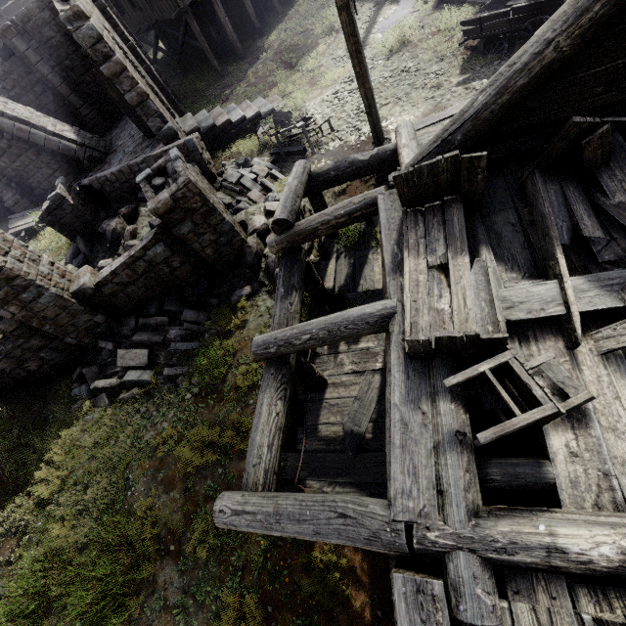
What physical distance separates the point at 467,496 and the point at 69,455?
383 inches

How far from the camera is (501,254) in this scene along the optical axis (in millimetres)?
3781

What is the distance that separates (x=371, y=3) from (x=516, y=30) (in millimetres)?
11623

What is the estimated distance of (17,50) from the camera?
17609mm

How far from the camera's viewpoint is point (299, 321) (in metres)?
5.71

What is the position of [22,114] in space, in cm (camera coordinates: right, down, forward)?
(-1493, -1016, 1606)

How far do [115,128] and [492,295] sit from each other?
2571 centimetres

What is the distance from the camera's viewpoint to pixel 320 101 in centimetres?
1465

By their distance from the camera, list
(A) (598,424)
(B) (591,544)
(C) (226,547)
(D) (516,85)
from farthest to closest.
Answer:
(C) (226,547) → (D) (516,85) → (A) (598,424) → (B) (591,544)

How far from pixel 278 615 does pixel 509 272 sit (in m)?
6.63

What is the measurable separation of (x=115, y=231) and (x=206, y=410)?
7.53m

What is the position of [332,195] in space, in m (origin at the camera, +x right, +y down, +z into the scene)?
(0.66, -4.10, 10.88)

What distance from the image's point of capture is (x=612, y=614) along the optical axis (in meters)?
2.02

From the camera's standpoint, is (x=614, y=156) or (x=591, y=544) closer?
(x=591, y=544)

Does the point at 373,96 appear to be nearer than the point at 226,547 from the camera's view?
No

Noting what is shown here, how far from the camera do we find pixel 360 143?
38.4 feet

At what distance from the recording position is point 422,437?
2951 mm

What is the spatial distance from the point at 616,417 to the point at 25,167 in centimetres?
2544

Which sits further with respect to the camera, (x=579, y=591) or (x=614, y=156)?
(x=614, y=156)

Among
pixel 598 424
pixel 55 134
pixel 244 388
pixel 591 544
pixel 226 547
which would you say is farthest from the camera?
pixel 55 134

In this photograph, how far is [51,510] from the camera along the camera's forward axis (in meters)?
7.56

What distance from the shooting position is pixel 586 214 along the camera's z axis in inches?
134

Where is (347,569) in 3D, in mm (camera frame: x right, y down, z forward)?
(608, 4492, 5477)
